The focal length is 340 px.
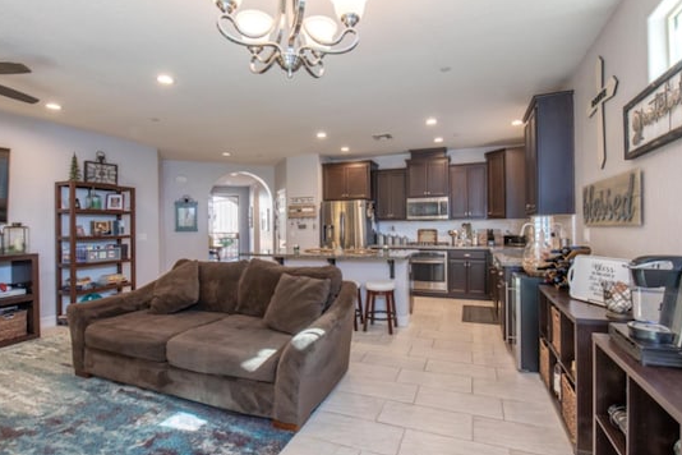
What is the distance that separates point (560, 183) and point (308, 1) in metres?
2.67

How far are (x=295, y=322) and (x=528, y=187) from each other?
113 inches

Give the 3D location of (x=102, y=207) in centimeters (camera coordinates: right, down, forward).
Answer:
(-351, -29, 507)

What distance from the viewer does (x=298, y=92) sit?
3.58m

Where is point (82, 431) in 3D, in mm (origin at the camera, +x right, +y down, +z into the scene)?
(-1639, 1291, 2190)

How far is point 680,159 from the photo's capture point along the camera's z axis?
5.35 ft

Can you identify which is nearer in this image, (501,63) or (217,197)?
(501,63)

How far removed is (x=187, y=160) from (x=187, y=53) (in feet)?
16.1

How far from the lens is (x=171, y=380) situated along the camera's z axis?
251 centimetres

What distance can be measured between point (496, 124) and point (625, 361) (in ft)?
13.9

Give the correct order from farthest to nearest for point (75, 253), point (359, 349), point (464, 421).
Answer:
point (75, 253) → point (359, 349) → point (464, 421)

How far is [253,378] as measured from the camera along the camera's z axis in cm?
224

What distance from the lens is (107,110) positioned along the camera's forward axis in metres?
4.09

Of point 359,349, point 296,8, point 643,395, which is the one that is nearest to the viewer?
point 643,395

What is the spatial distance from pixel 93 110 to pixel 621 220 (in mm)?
5282

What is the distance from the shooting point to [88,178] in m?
4.97

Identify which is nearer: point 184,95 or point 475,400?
point 475,400

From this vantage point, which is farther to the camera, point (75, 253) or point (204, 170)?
point (204, 170)

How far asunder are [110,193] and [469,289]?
595 cm

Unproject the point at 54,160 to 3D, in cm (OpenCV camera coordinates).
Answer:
(-390, -91, 467)

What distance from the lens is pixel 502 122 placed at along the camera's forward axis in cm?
470

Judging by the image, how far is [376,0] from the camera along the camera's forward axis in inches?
83.4

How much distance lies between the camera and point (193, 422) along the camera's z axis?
2.28 meters
